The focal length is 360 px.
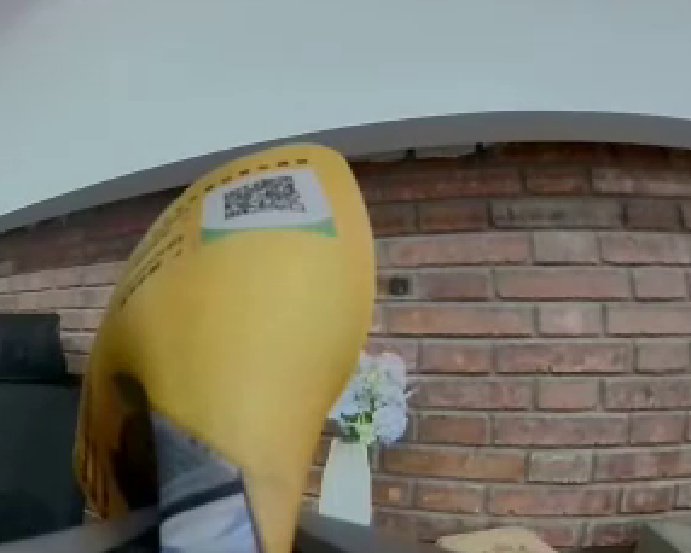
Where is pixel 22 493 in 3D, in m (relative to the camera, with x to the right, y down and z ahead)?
(-0.664, 0.465, 0.488)

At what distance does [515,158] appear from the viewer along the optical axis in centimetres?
64.6

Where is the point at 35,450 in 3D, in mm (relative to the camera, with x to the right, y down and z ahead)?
(-651, 373, 536)

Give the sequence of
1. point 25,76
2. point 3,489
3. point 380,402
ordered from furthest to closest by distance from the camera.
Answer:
1. point 25,76
2. point 3,489
3. point 380,402

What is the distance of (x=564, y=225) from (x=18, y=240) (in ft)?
4.519

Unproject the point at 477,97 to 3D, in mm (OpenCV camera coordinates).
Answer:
(197, -255, 523)

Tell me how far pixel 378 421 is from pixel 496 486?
0.313 meters

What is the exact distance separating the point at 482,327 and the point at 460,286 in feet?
0.247

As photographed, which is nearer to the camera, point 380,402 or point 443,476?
point 380,402

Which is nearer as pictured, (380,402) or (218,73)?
(380,402)

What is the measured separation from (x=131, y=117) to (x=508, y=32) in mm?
685

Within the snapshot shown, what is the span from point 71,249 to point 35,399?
41.2cm

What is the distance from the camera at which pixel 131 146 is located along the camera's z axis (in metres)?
0.619

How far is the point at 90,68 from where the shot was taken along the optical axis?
0.686 metres

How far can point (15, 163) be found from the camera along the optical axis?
695 millimetres

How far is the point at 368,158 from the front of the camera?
68.3 cm

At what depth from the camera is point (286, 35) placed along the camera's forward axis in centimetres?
59.2

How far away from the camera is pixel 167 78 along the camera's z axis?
62.7cm

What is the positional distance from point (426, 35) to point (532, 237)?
36.0 centimetres

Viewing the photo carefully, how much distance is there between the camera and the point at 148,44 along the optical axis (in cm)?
65.5

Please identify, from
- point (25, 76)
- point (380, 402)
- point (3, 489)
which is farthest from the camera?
point (25, 76)

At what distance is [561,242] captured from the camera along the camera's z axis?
613mm
